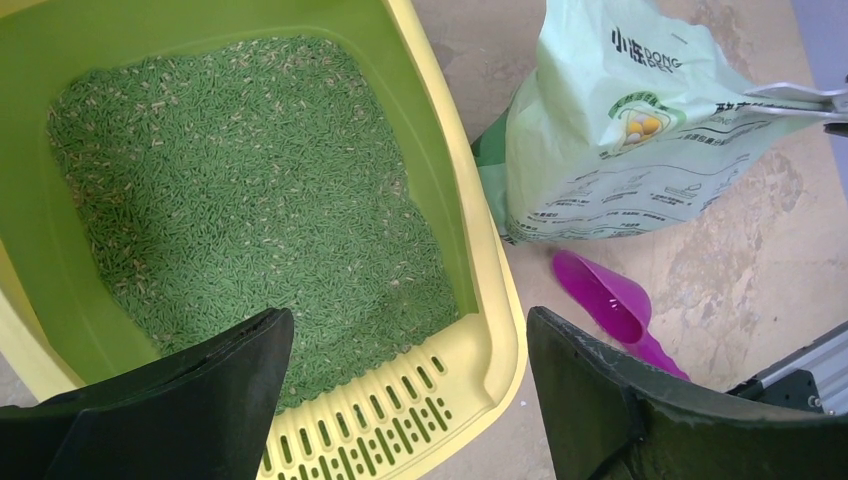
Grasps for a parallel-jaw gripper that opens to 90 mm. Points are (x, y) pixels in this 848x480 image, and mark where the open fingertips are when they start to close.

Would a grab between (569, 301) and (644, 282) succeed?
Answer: Yes

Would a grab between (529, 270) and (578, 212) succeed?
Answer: No

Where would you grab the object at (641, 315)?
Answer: [[602, 334], [640, 270]]

